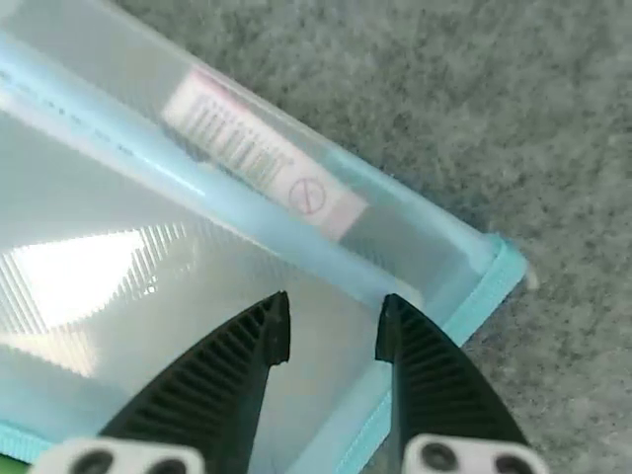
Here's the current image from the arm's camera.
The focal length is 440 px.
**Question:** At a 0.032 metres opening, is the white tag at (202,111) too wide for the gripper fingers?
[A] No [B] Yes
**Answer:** [A]

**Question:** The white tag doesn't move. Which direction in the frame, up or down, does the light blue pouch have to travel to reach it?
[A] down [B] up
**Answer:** [B]

